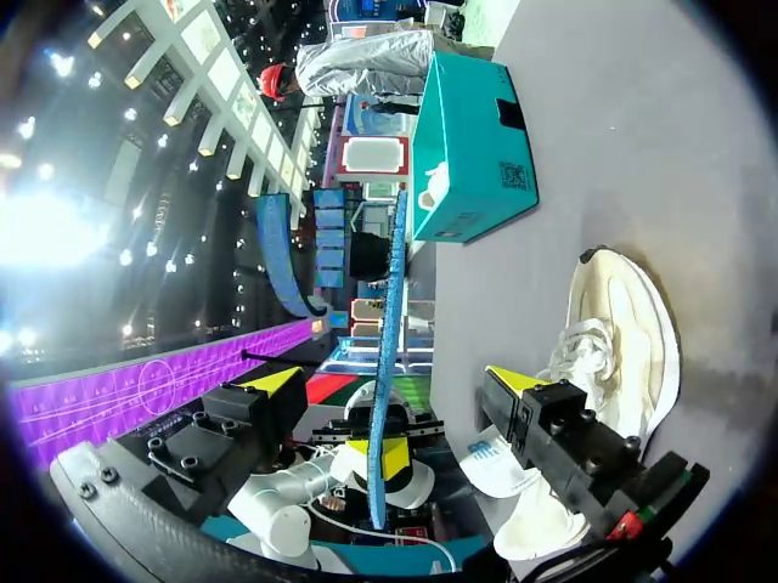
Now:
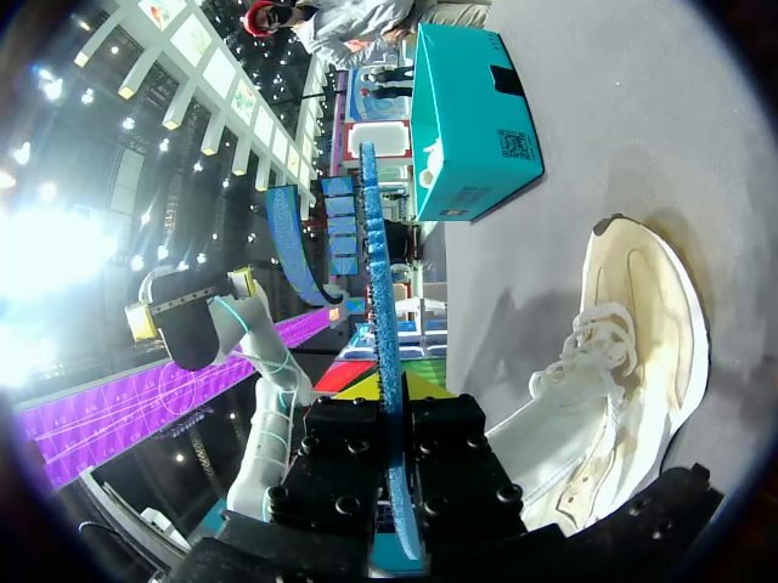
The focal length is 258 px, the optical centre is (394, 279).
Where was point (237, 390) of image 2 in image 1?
hidden
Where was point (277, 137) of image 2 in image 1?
[274, 144]
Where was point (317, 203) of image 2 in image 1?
[308, 214]
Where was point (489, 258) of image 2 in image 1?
[480, 279]
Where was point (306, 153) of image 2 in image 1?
[301, 163]
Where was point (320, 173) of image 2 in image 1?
[312, 183]
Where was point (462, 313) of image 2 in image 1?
[452, 331]
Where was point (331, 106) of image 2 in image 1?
[329, 117]
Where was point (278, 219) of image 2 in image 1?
[268, 226]
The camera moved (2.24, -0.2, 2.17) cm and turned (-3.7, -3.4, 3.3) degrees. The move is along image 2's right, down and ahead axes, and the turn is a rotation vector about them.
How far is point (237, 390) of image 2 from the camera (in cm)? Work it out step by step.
In image 1: hidden, so can't triangulate
Estimated depth ~ 523.8 cm
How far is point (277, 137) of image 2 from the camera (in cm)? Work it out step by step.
In image 1: (274, 144)
Lens distortion: too large to triangulate
Estimated depth ~ 641.1 cm
